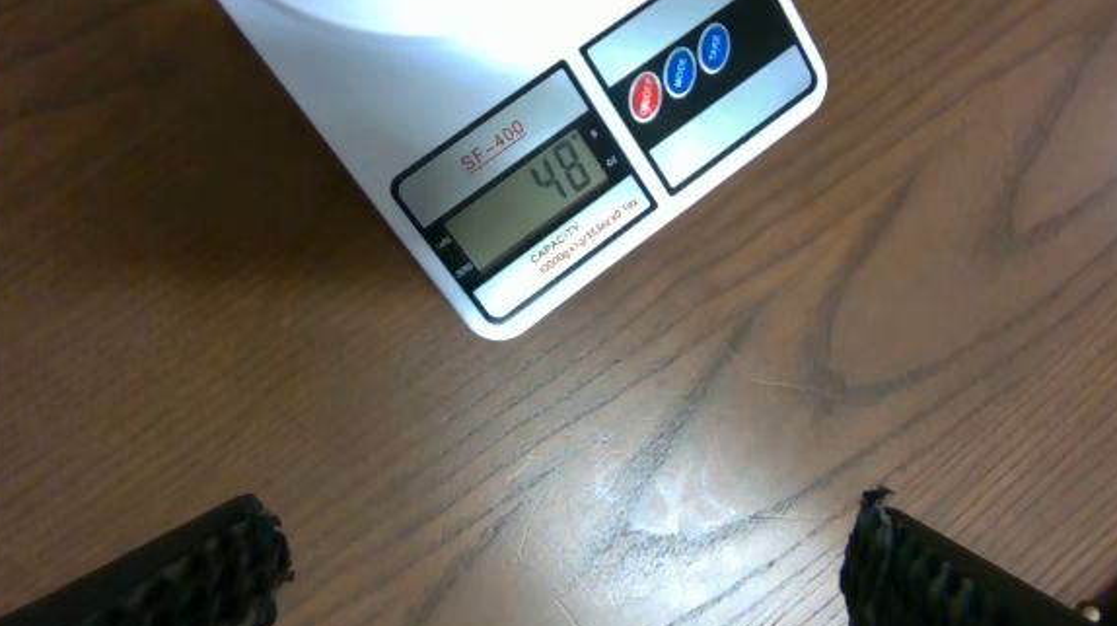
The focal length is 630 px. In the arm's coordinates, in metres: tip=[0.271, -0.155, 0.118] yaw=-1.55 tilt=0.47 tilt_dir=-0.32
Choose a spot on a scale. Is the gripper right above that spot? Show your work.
Scale: pixel (536, 104)
Where the gripper would land: (504, 412)
Error right in the picture ≈ 0.007 m
Error up in the picture ≈ 0.099 m
Picture right, in the arm's axes = (cos(yaw), sin(yaw)) = (cos(-1.55), sin(-1.55)) = (0.021, -1.000)
Picture up, in the arm's axes = (-sin(yaw), cos(yaw)) = (1.000, 0.021)
Move = error right · picture right + error up · picture up = 0.007 · (0.021, -1.000) + 0.099 · (1.000, 0.021) = (0.099, -0.005) m
Goal = tip + move = (0.271, -0.155) + (0.099, -0.005) = (0.370, -0.160) m
Distance to move = √(0.099² + (-0.005)²) = 0.099 m
Lined up (within 0.02 m)? 0.099 ≥ 0.02, so no
